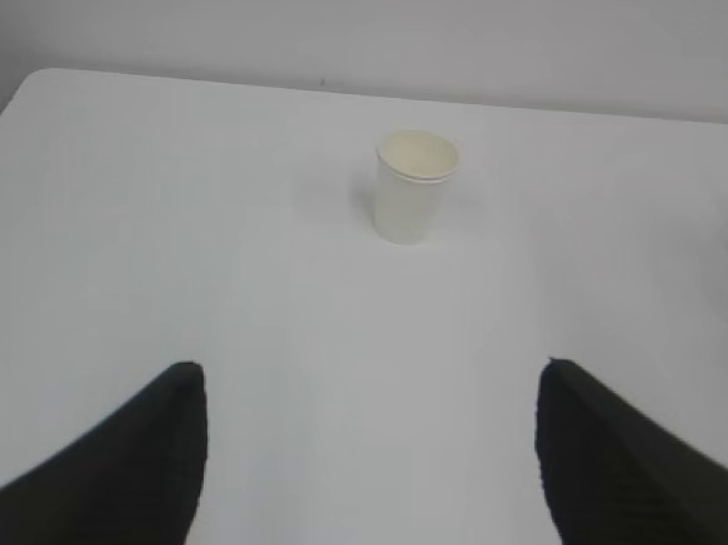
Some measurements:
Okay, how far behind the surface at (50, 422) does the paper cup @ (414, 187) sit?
About 11.2cm further away.
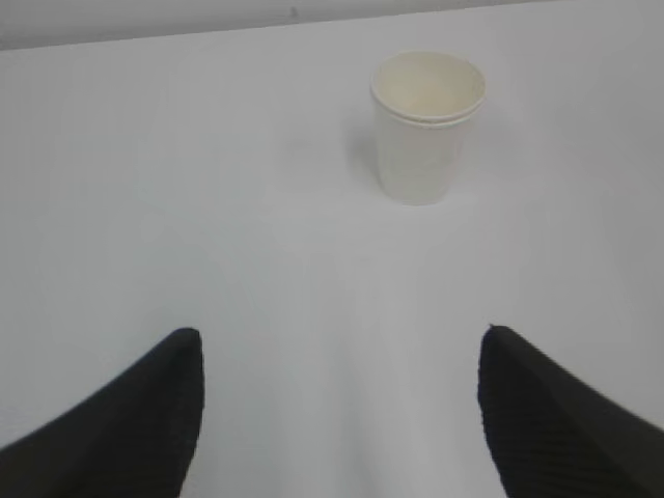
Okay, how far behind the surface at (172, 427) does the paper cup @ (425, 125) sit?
About 20.8cm further away.
